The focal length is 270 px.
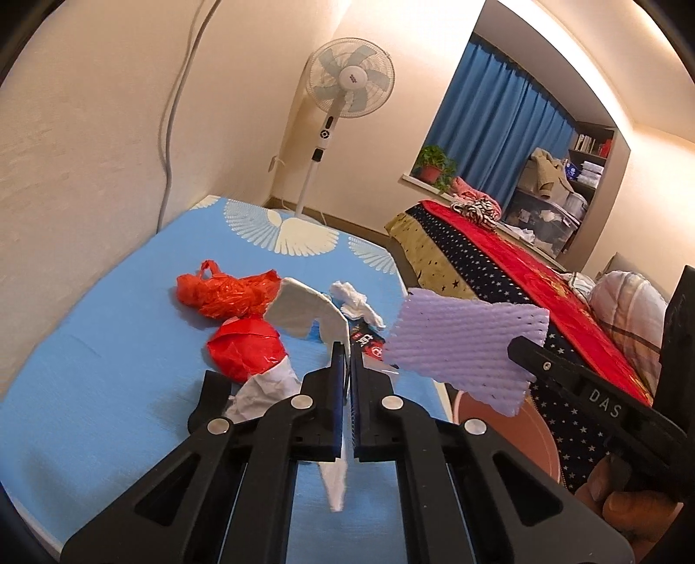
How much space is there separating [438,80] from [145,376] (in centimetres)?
187.8

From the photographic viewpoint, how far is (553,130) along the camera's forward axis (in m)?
1.88

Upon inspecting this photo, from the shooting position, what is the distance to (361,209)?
1670mm

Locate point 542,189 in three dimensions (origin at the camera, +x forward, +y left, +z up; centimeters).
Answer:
(182.1, -174.1, 84.1)

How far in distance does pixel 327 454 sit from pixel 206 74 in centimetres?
49.8

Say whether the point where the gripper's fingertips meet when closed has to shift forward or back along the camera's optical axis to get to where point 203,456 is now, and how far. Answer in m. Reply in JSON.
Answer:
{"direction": "back", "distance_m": 0.079}

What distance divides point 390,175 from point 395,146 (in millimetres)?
187

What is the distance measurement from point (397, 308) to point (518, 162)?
2.59 meters

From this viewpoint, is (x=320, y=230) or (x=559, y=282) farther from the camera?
(x=559, y=282)

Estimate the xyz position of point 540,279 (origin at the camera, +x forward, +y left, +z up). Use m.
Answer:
(0.616, -0.542, 0.012)

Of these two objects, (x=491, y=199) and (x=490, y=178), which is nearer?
(x=491, y=199)

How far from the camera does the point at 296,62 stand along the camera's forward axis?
0.76 meters

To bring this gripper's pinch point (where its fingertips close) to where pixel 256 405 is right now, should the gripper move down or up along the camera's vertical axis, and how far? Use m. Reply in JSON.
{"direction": "down", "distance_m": 0.065}

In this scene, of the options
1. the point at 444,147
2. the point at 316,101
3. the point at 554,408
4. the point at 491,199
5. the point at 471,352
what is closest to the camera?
the point at 471,352

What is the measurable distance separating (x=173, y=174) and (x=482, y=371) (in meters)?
0.50

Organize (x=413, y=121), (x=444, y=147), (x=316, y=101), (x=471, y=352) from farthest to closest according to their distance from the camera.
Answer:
(x=444, y=147) > (x=413, y=121) > (x=316, y=101) > (x=471, y=352)

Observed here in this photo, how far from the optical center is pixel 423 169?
177.9cm

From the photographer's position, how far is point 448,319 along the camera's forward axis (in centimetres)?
21.9

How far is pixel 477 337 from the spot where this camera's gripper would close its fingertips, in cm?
12.0

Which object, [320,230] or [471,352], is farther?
[320,230]

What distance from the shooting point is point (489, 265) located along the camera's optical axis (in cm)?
63.2

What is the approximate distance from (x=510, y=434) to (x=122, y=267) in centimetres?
68.5

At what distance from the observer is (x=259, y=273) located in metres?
0.40

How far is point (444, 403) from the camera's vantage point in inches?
11.46

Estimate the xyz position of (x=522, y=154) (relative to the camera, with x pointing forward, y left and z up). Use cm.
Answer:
(200.8, -172.9, 127.8)

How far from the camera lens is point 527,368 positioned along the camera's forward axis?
14.3 cm

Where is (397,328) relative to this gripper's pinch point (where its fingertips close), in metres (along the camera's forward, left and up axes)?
(0.121, -0.048, -0.008)
